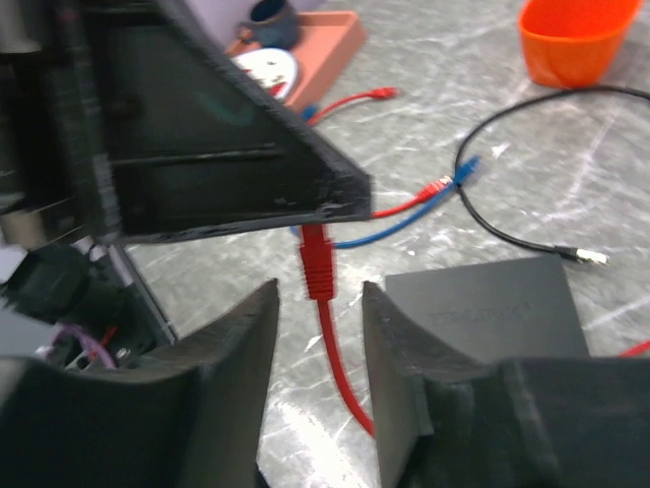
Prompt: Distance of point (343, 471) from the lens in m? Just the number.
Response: 0.344

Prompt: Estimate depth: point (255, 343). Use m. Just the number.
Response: 0.105

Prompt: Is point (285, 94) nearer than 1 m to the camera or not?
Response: yes

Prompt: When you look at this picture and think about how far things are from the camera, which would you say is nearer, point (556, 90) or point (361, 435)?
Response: point (361, 435)

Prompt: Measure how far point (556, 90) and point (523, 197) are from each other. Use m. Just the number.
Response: 0.160

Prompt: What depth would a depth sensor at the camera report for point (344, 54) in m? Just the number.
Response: 0.635

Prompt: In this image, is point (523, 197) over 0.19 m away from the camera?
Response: yes

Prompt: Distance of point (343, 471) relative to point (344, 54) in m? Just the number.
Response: 0.576

